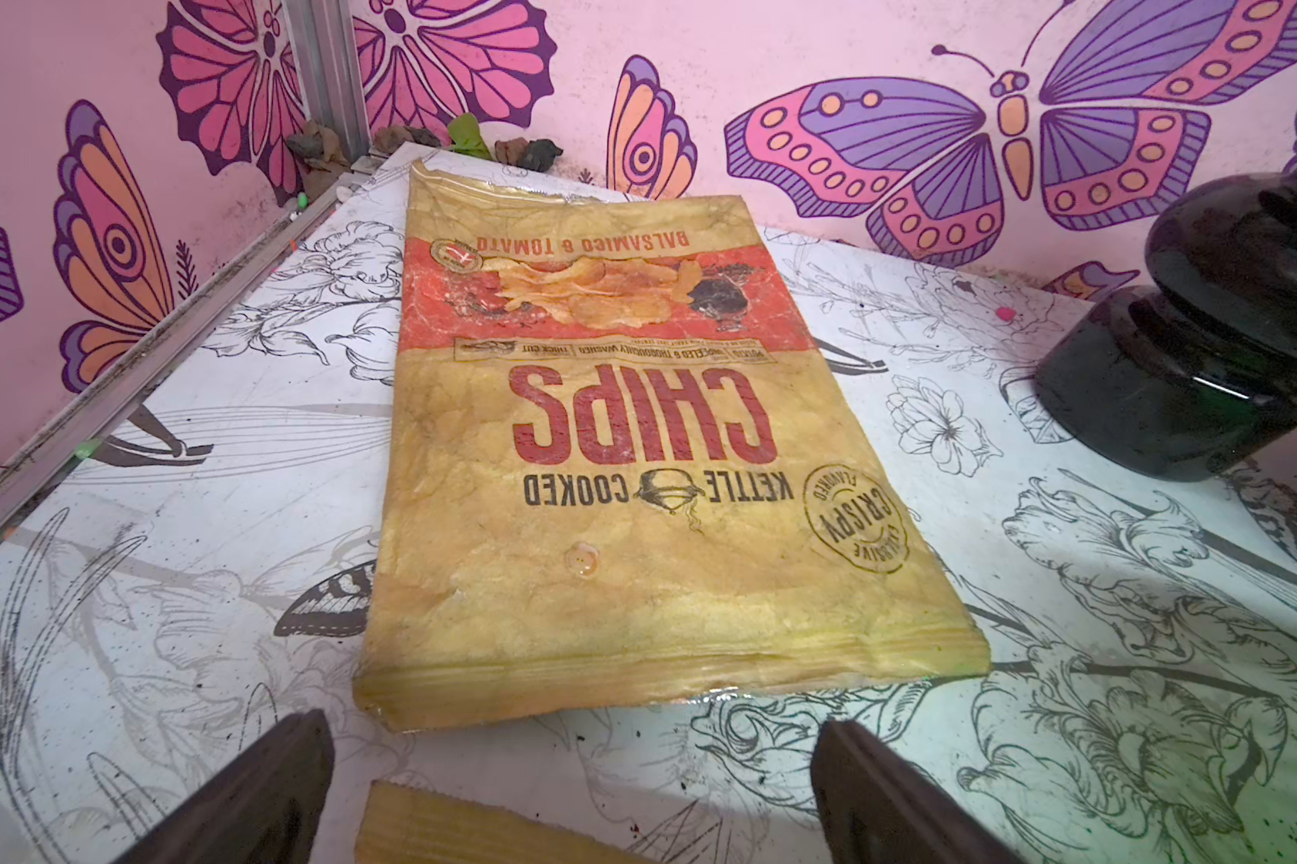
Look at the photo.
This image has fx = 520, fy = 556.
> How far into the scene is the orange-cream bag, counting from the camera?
18 cm.
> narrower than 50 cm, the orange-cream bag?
Yes.
